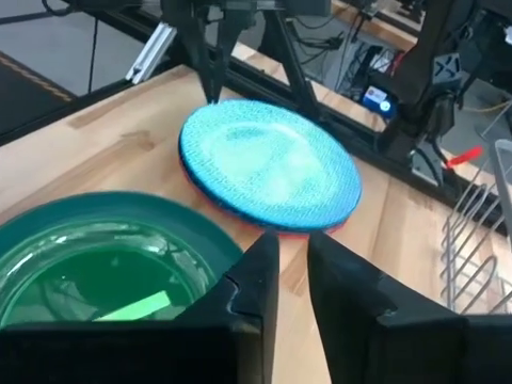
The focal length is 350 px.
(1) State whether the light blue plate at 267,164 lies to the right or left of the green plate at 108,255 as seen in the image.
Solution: right
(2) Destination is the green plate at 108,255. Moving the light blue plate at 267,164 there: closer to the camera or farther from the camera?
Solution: closer
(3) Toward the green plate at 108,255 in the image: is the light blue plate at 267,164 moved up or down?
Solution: down
